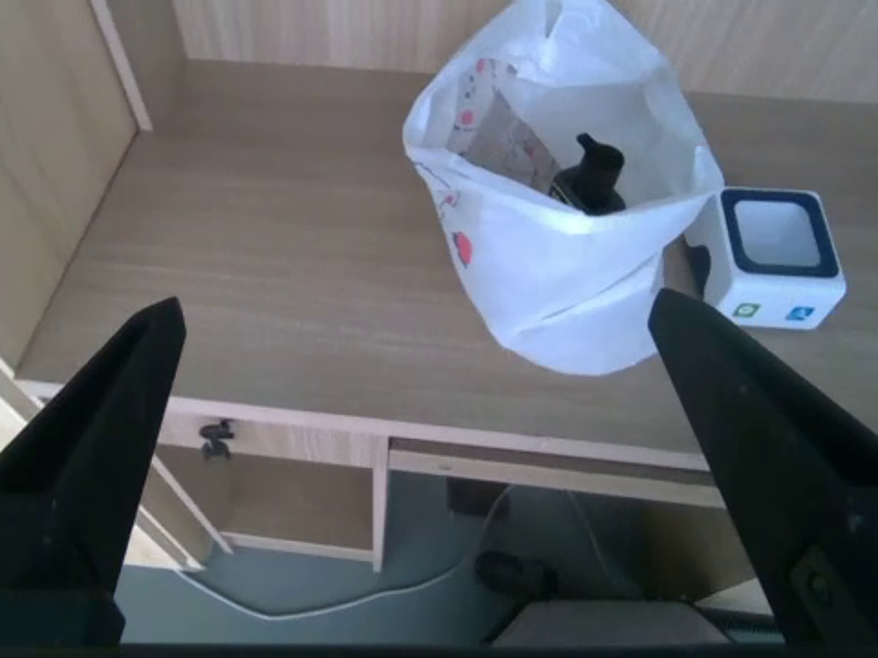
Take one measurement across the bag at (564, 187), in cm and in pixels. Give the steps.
Physical span ~ 22.4 cm
Edge pixels: (449, 242), (697, 125)
Apparent span = sqrt((697 - 449)**2 + (242 - 125)**2) = 274 px
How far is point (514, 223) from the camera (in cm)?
41.5
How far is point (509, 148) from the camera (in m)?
0.640
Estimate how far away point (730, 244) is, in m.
0.504
